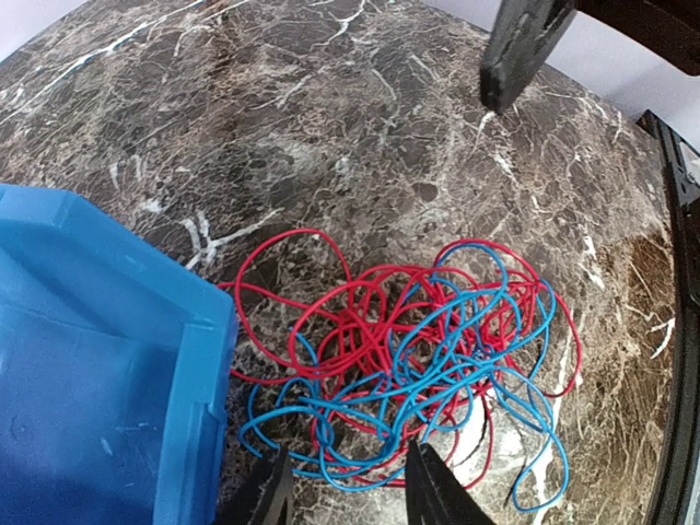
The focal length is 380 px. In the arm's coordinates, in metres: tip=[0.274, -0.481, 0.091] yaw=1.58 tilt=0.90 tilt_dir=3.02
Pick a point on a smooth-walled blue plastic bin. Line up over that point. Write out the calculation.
Smooth-walled blue plastic bin: at (117, 341)
Where the gripper would land: (327, 456)
Gap right in the image ≈ -0.105 m
Gap up in the image ≈ 0.046 m
Image right, in the arm's axes = (cos(yaw), sin(yaw)) = (cos(1.58), sin(1.58)) = (-0.009, 1.000)
Image up, in the arm's axes = (-sin(yaw), cos(yaw)) = (-1.000, -0.009)
Move = gap right × image right + gap up × image up = -0.105 × (-0.009, 1.000) + 0.046 × (-1.000, -0.009) = (-0.045, -0.105) m
Goal = tip + move = (0.274, -0.481) + (-0.045, -0.105) = (0.229, -0.586) m
Length of the move = √((-0.045)² + (-0.105)²) = 0.114 m
Lined up to begin with (within 0.02 m)? 0.114 ≥ 0.02, so no
